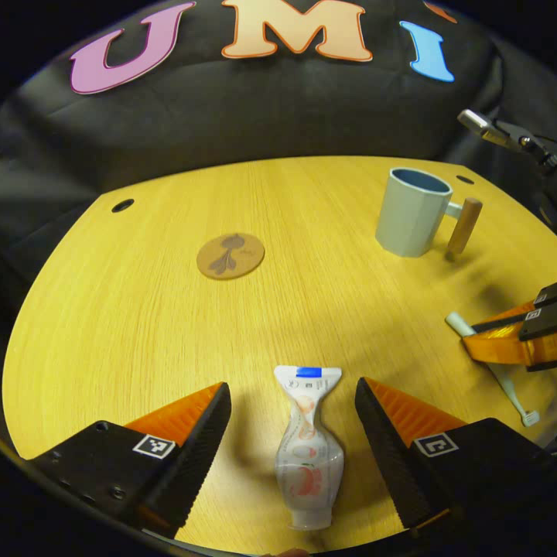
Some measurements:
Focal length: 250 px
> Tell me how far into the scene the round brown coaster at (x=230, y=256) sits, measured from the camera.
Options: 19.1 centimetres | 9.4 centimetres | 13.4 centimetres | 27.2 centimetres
27.2 centimetres
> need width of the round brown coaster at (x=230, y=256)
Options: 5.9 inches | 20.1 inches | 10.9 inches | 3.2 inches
3.2 inches
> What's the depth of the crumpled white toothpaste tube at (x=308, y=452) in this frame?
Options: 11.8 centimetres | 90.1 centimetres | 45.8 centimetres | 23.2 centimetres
11.8 centimetres
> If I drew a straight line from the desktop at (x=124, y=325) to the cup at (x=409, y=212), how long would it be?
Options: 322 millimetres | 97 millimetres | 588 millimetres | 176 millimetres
322 millimetres
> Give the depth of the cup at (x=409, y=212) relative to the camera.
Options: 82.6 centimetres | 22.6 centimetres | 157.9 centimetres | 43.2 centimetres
22.6 centimetres
